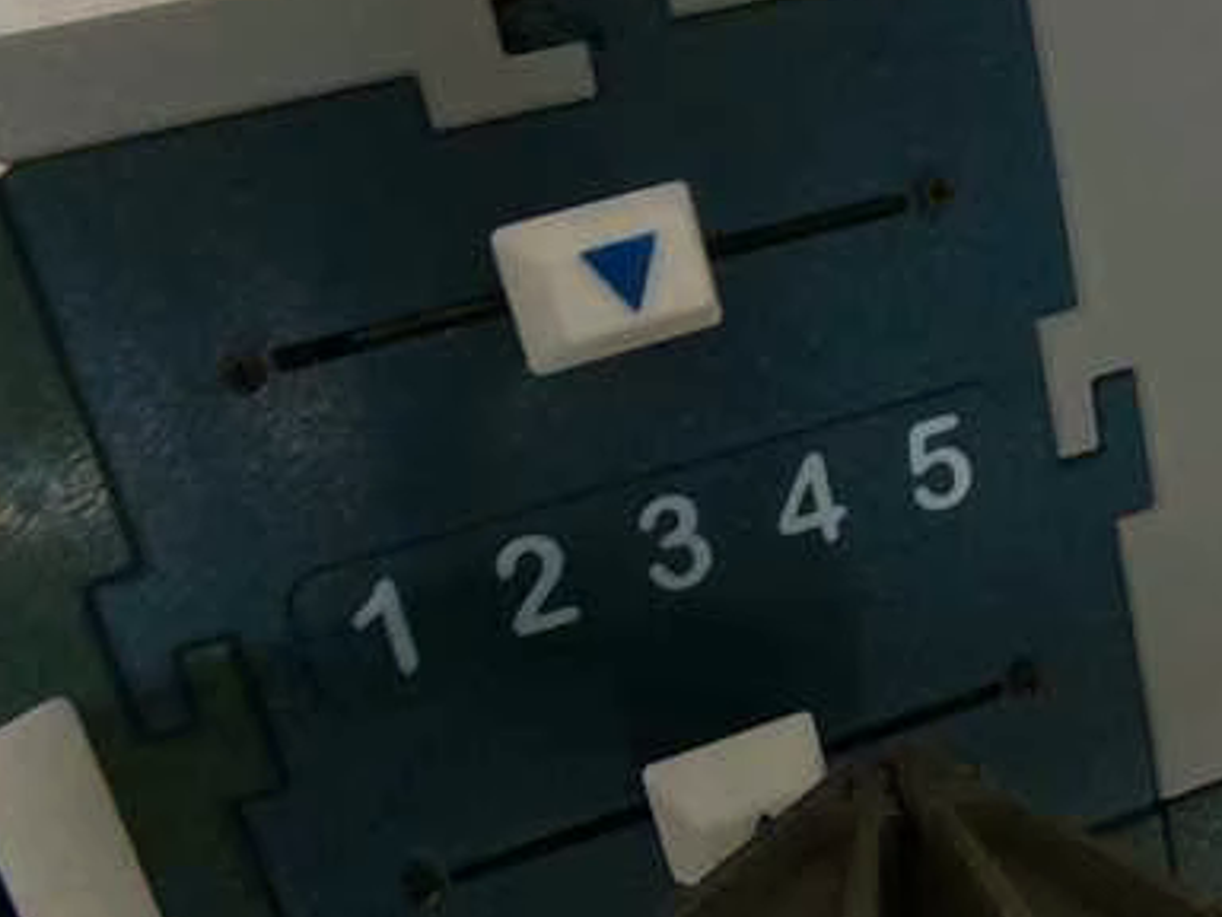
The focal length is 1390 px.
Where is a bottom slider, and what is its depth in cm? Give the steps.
Pixel: (736, 794)
Edge pixels: (657, 828), (825, 769)
Span in the image = sqrt((825 - 657)^2 + (828 - 769)^2) = 178 px
Actual span ≈ 1.9 cm
Depth = focal length * actual span / span in the image = 1390 * 1.9 / 178 = 14.8 cm
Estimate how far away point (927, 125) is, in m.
0.14
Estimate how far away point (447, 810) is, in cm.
14.3
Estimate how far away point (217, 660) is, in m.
0.13
